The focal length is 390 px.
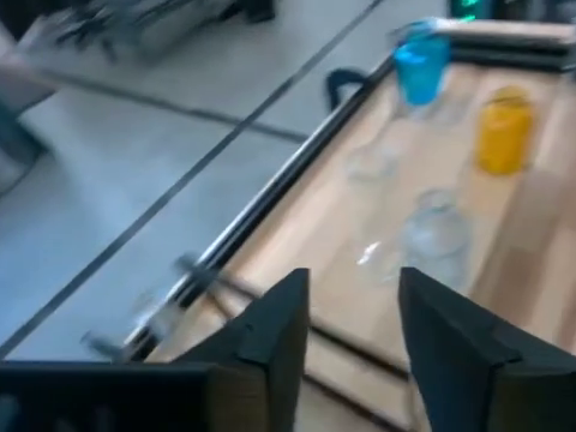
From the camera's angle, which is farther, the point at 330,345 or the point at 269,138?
the point at 269,138

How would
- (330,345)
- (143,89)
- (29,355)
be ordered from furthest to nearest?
(143,89) → (29,355) → (330,345)

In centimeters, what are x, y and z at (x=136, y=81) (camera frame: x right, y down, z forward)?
(-122.2, -109.4, 326.8)

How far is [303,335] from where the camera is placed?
88mm

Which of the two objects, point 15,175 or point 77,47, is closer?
point 15,175

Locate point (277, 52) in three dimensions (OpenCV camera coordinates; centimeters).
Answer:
(-7.4, -126.6, 302.7)

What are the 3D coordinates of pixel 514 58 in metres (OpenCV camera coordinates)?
(0.416, -0.291, 0.677)

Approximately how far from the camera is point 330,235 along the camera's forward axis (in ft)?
1.555

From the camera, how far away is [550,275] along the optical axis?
405mm

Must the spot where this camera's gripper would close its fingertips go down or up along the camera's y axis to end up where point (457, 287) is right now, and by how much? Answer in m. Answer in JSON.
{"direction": "down", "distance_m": 0.049}

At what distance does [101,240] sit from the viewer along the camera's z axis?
201.7 cm

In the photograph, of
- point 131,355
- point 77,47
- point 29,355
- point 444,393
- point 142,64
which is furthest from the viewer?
point 77,47

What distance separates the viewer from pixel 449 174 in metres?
0.484

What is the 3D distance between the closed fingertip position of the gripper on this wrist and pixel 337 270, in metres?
0.332

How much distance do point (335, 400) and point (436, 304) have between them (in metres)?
0.346

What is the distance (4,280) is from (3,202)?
73.4 centimetres

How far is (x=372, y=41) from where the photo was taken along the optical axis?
276.8cm

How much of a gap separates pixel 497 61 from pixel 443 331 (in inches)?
30.67

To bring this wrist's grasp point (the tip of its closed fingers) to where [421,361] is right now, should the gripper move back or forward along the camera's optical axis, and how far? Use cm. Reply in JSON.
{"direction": "back", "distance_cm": 2.2}

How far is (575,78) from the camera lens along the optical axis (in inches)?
24.22

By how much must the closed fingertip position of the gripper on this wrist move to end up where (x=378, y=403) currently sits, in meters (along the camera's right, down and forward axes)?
(0.058, 0.142, 0.219)

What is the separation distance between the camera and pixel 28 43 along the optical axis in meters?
4.640

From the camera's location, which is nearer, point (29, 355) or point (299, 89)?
point (29, 355)

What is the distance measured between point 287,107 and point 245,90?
17.57 inches

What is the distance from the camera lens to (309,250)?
46.8 centimetres

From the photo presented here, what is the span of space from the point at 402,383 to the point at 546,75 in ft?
2.022

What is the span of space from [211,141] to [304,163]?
6.123ft
